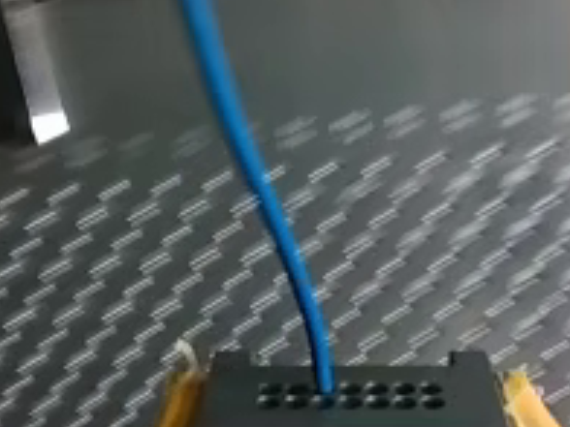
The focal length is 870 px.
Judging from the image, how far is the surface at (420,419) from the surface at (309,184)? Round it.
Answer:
Approx. 0.22 m
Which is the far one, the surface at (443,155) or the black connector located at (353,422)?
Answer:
The surface at (443,155)
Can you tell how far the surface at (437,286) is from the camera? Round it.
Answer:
Approx. 0.33 m
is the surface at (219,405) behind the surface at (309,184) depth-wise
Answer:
No
